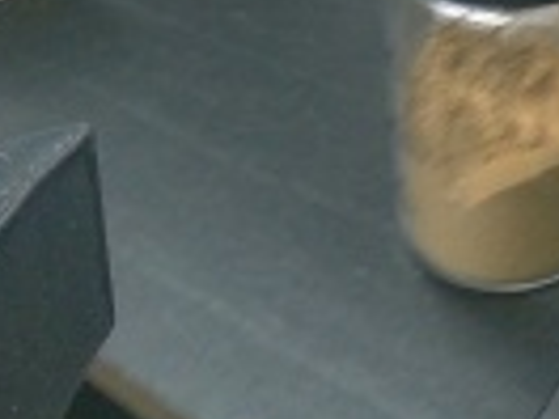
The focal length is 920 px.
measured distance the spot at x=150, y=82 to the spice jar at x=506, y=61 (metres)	0.195
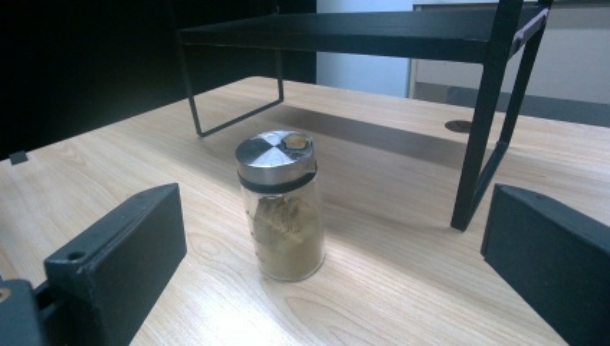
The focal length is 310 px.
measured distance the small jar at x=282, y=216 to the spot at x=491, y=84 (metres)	0.218
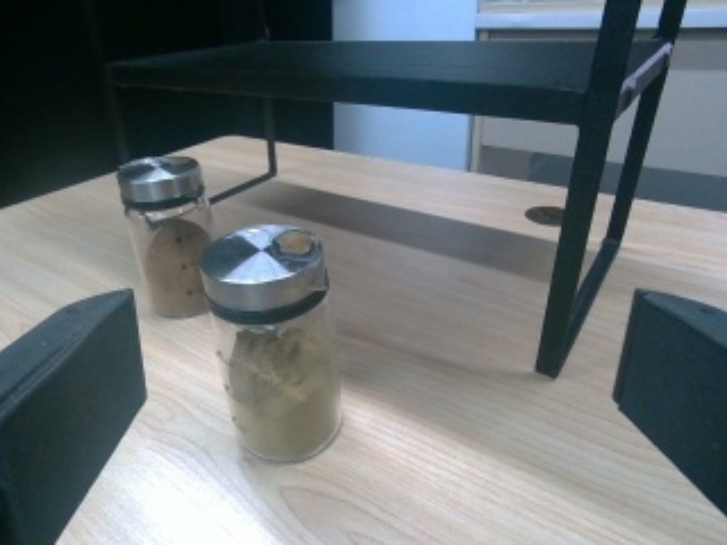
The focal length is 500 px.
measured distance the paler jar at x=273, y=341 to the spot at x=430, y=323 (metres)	0.196
